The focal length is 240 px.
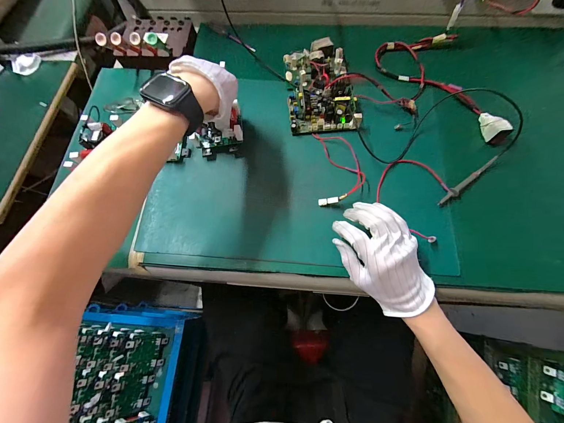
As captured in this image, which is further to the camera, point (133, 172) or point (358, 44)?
point (358, 44)

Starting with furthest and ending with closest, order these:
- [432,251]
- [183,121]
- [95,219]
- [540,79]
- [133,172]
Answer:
[540,79] > [432,251] > [183,121] > [133,172] > [95,219]

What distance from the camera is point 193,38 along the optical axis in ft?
1.724

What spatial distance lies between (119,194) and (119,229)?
3.6 cm

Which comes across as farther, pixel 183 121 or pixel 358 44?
pixel 358 44

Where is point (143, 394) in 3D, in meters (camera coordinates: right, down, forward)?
(-0.339, 0.446, 0.595)

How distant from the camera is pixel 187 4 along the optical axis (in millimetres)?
521

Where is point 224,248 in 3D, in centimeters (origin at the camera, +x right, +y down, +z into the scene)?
(-9.0, 5.9, 38.1)

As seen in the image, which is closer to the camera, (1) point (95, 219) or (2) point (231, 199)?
(1) point (95, 219)

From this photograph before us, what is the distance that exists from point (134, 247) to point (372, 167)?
1.337ft

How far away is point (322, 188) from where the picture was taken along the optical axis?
0.408 m

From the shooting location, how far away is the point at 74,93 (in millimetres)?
580

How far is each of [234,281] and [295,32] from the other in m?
0.542

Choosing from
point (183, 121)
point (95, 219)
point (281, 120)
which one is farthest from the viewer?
point (281, 120)

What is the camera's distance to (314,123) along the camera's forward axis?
44.0 centimetres

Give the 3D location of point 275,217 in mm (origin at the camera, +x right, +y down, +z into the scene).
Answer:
(-11, 10, 399)

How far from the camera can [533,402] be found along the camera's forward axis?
1.598ft

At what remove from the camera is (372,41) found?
524 millimetres

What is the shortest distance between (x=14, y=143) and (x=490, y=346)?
3.973ft

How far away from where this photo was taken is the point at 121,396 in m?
0.560

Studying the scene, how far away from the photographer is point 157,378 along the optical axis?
0.615 metres

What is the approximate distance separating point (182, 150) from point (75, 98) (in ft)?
1.275

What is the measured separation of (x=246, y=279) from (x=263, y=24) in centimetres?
55.4
